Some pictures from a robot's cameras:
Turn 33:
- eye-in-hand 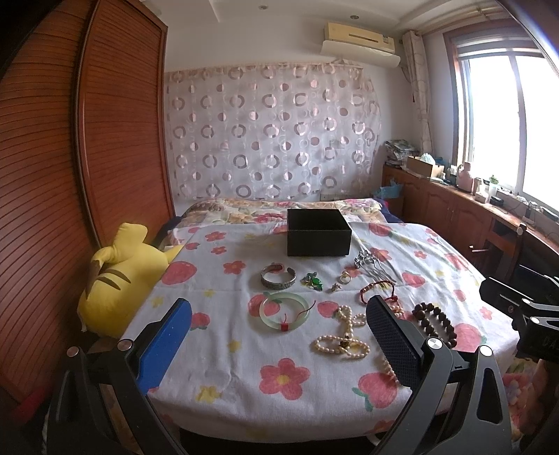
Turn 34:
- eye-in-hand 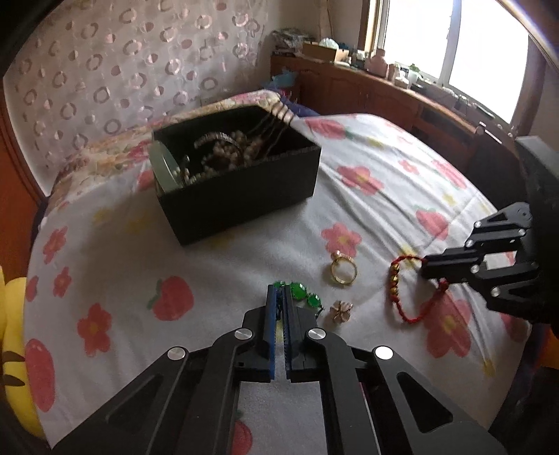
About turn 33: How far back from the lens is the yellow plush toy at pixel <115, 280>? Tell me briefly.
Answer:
Roughly 47.2 centimeters from the viewpoint.
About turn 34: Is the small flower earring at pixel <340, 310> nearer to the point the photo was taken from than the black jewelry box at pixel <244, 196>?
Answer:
Yes.
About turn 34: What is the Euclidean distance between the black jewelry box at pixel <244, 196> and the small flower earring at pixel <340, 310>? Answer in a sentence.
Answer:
That's roughly 10.5 centimeters.
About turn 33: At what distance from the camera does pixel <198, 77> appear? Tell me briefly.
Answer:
Maybe 162.6 centimeters.
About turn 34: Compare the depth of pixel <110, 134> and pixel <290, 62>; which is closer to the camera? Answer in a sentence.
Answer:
It's pixel <110, 134>.
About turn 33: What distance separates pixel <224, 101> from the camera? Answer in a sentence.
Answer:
It's roughly 178.1 centimeters from the lens.
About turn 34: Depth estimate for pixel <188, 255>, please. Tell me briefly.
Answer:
15.9 centimeters from the camera.
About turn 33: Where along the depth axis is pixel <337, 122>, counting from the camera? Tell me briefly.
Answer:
Around 193.6 centimeters.
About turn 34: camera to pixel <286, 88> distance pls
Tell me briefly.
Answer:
147.6 centimeters from the camera.
